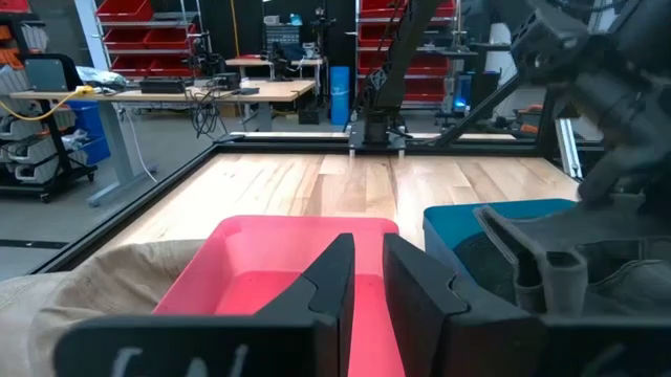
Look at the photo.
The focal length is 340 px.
Need the left-right offset of the red tray at (259, 249) wrt the fingertips. Answer in inches. Reply in plain English.
=> Should be 3.9 in to the left.
how far do the fingers have to go forward to get to the red tray at (259, 249)
Answer in inches. Reply in plain English.
=> About 9.2 in, forward only.
